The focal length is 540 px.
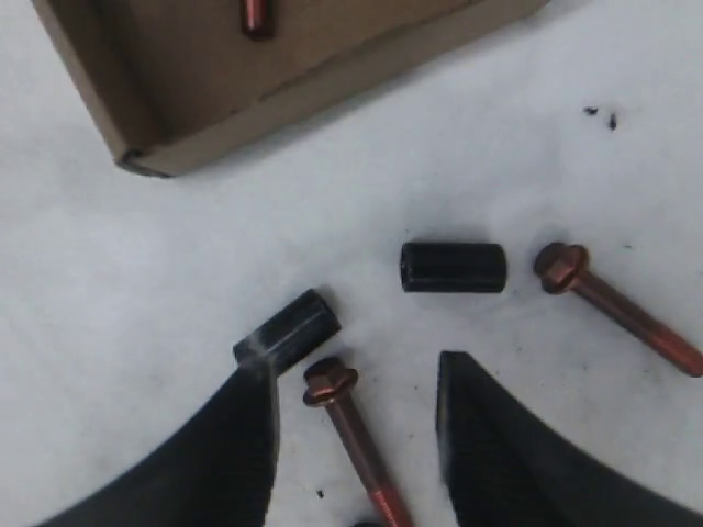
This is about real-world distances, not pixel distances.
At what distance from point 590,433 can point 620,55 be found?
0.140m

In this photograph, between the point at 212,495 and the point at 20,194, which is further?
the point at 20,194

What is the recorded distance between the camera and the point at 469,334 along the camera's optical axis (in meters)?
0.198

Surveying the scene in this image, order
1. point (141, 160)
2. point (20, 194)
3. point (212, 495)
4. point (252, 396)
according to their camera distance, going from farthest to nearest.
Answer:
point (20, 194) → point (141, 160) → point (252, 396) → point (212, 495)

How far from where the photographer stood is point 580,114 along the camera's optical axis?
0.198 meters

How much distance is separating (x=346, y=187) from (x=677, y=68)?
0.427 feet

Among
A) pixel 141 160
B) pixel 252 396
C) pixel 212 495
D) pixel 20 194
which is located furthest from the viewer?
pixel 20 194

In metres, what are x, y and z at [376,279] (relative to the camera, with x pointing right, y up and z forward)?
(0.012, -0.013, 0.194)

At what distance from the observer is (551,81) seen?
0.197 m

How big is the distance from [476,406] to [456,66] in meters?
0.139

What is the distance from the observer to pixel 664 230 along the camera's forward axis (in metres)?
0.202

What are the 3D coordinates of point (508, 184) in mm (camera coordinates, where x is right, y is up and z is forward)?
(60, 22, 197)

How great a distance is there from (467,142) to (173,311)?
12.1cm

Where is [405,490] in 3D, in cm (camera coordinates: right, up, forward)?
(2.3, -9.0, 19.9)

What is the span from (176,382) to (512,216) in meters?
0.134

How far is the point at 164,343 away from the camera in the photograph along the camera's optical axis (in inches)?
7.45

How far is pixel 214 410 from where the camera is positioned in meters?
0.090

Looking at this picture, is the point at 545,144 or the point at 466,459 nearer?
the point at 466,459

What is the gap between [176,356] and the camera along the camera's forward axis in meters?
0.190

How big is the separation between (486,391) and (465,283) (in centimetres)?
9.0

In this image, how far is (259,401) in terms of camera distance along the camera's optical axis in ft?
0.313

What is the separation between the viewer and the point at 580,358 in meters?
0.202

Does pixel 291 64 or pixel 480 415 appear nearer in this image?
pixel 480 415
